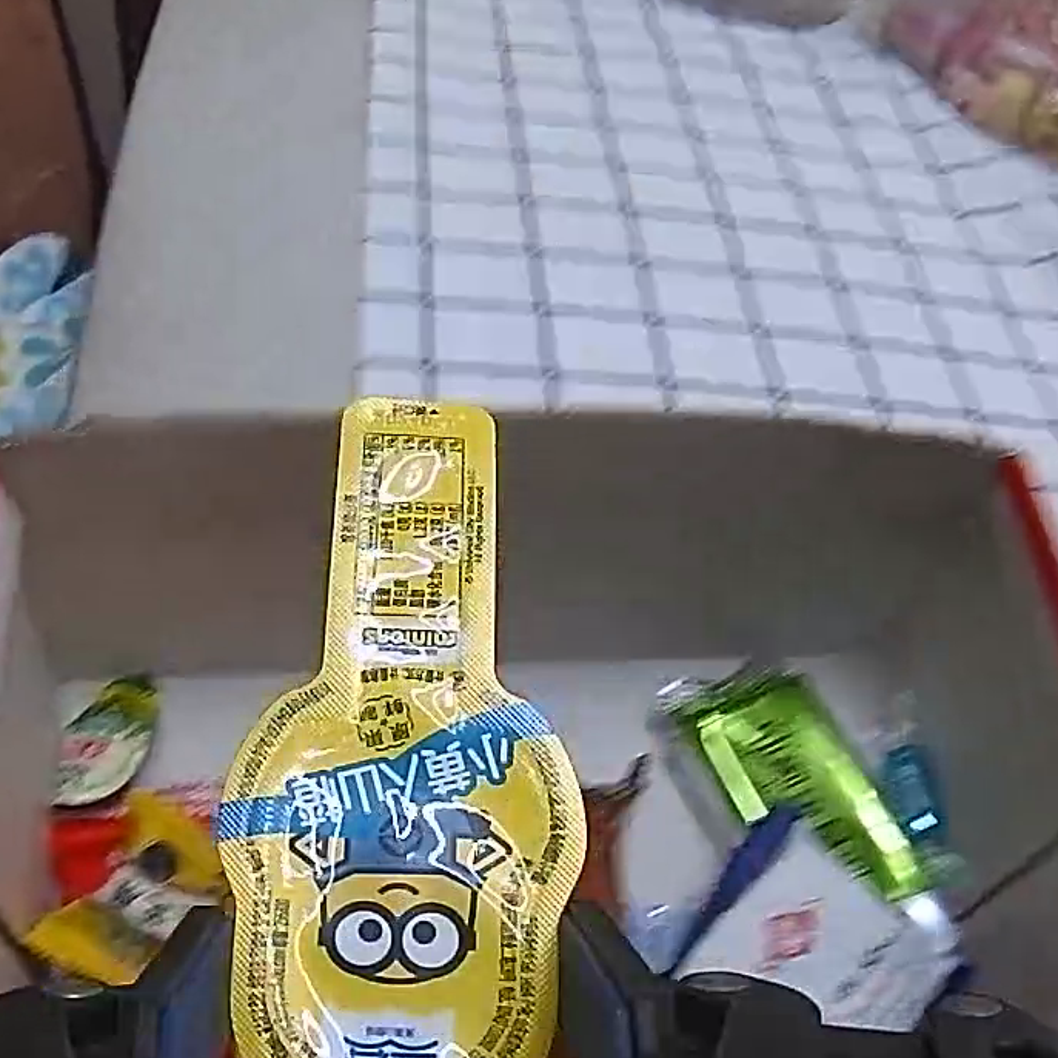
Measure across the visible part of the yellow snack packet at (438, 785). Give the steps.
Real span ≈ 4.8 cm
Edge pixels: (239, 752), (582, 809)
Apparent span = sqrt((582 - 239)^2 + (809 - 752)^2) = 348 px
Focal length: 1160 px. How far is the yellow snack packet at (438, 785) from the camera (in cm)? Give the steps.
Depth = focal length * real span / apparent span = 1160 * 4.8 / 348 = 16.0 cm
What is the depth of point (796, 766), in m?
0.321
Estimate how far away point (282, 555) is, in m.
0.305
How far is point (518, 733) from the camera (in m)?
0.158
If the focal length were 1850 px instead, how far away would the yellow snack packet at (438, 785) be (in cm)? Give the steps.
Depth = focal length * real span / apparent span = 1850 * 4.8 / 348 = 25.5 cm
